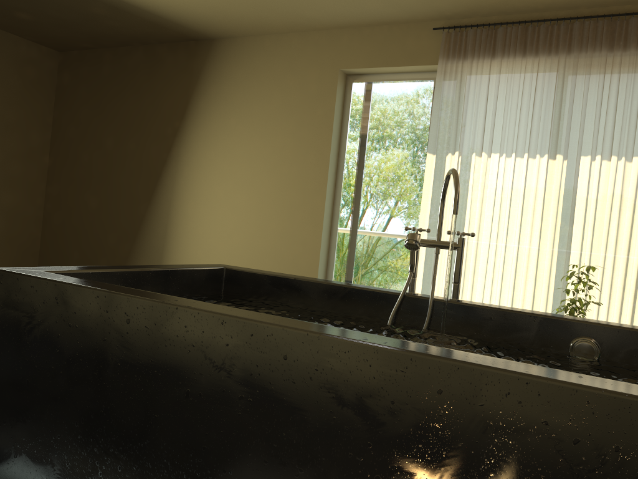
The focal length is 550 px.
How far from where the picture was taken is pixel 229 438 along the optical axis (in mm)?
1182

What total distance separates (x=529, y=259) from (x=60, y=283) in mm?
3256

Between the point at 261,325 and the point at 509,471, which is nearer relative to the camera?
the point at 509,471

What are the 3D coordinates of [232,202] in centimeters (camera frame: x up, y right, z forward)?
(27, -80, 511)

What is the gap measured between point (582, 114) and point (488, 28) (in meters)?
0.94

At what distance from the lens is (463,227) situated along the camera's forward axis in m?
4.10

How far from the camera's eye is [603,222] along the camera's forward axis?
3.67m

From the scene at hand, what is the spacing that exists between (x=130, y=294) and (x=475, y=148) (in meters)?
3.28

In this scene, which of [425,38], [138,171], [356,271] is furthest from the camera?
[138,171]

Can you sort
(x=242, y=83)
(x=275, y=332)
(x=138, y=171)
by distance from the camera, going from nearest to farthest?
(x=275, y=332) < (x=242, y=83) < (x=138, y=171)

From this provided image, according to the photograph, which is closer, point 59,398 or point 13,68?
point 59,398

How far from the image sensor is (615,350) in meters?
1.71

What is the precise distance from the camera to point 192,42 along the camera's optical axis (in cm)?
541

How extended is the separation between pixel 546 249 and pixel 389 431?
10.4ft

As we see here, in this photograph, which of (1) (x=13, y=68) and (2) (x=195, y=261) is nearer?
(2) (x=195, y=261)

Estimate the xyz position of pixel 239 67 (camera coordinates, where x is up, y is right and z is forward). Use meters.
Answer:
(1.52, -0.74, 5.14)

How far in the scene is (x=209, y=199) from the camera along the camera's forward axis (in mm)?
5234

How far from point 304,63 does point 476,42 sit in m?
1.49

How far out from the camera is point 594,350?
1733 mm

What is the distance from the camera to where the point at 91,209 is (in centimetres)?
595

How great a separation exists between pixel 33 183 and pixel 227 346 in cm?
585

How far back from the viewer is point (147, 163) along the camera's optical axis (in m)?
5.61

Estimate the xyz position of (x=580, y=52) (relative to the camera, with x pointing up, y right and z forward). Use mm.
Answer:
(1223, 1798, 3792)
